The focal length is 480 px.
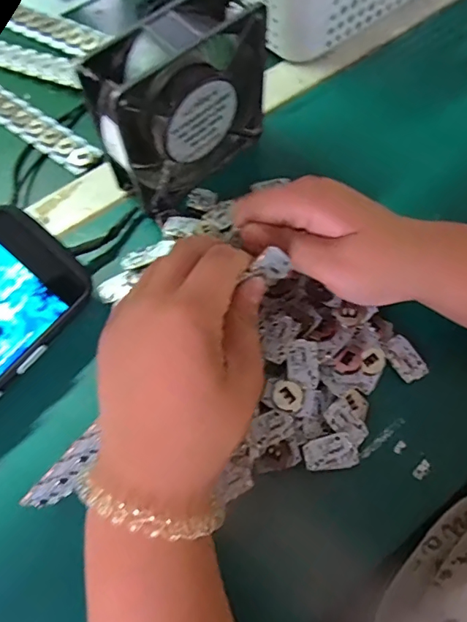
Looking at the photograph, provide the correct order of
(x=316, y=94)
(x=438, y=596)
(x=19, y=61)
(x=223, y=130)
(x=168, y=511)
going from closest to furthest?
1. (x=168, y=511)
2. (x=438, y=596)
3. (x=223, y=130)
4. (x=316, y=94)
5. (x=19, y=61)

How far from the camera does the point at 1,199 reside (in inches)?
15.40

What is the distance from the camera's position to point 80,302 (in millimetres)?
314

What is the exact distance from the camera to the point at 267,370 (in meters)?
0.292

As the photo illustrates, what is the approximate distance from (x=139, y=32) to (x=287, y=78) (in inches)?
7.34

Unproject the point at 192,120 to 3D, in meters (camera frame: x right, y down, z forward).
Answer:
(-0.027, -0.128, 0.320)

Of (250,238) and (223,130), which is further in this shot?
(223,130)

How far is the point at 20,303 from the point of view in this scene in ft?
0.988

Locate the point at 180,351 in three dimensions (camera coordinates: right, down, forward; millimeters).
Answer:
(-22, 17, 205)

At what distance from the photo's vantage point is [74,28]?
446 mm

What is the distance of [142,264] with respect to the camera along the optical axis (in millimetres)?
337

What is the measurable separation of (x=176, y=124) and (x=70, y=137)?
0.144 metres

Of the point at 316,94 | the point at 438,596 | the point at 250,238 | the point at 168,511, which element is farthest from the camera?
the point at 316,94

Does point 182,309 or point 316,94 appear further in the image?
point 316,94

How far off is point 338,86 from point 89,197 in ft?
0.750

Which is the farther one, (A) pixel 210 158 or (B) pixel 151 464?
(A) pixel 210 158

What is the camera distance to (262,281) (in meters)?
0.246

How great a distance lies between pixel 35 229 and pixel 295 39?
28.1cm

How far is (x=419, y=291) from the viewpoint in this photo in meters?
0.267

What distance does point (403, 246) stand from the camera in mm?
260

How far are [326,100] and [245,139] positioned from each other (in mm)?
83

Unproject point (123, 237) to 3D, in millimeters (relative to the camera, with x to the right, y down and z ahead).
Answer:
(-83, -56, 362)

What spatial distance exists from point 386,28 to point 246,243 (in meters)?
0.330
